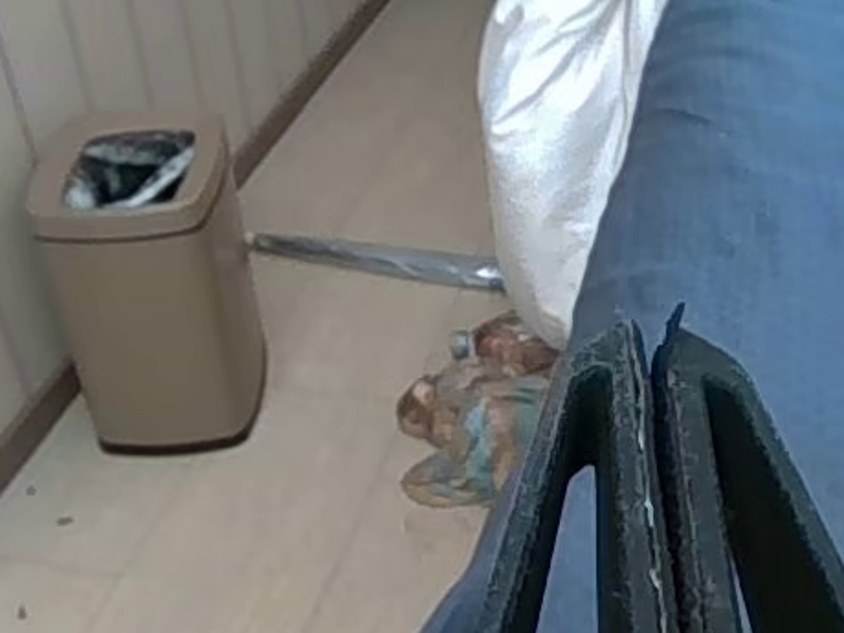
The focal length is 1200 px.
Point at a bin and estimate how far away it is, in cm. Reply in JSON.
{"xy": [151, 285], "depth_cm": 127.6}
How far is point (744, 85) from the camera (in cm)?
66.4
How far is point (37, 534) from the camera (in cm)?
131.7
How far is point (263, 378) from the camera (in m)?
1.468
